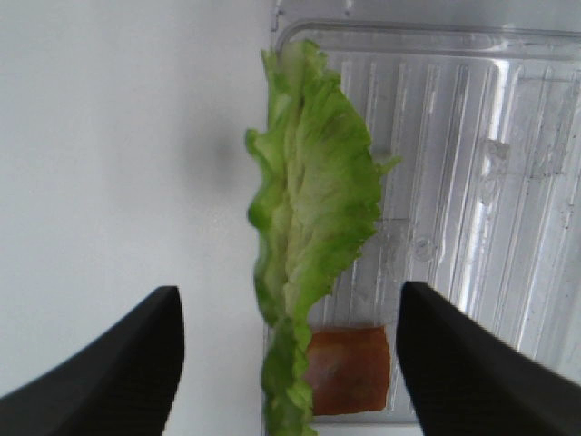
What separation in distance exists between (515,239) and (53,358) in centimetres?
21.0

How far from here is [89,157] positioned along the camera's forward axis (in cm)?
17.6

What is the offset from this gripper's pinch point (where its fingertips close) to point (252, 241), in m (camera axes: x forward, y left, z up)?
(0.069, 0.015, 0.013)

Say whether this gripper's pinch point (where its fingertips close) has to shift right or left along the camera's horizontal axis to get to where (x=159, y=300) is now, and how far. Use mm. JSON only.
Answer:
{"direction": "left", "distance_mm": 30}

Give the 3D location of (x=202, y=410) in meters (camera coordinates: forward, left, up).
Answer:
(0.214, 0.041, -0.100)

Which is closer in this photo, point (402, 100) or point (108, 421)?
point (108, 421)

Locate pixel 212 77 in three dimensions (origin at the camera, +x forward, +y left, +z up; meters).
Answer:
(0.169, 0.029, 0.045)

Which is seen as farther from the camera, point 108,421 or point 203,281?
point 203,281

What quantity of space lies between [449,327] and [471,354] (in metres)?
0.010

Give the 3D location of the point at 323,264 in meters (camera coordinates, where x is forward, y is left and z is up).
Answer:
(0.180, -0.014, -0.027)

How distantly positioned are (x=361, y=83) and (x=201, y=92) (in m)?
0.062

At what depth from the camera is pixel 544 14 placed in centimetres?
16.9

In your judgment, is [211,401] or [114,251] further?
[211,401]

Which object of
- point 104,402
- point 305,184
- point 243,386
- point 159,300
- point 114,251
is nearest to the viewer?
point 104,402

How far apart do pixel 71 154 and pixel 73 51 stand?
3.9cm

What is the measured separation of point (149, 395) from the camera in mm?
94

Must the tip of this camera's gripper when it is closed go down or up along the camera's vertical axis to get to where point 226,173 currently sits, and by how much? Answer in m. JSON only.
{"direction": "up", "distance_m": 0.041}

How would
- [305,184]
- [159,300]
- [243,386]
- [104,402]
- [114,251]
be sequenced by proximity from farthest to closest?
[243,386] > [114,251] > [305,184] > [159,300] > [104,402]

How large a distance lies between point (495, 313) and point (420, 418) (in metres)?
0.119

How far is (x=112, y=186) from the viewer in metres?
0.180

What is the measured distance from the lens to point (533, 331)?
20.9cm

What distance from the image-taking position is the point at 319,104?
15.3cm

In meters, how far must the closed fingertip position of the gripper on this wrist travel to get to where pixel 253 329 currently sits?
0.087

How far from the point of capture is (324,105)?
0.157 meters

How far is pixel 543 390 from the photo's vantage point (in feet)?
0.232

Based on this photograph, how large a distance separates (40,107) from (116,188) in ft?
0.131

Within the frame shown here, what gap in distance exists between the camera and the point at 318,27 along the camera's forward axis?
16.6 centimetres
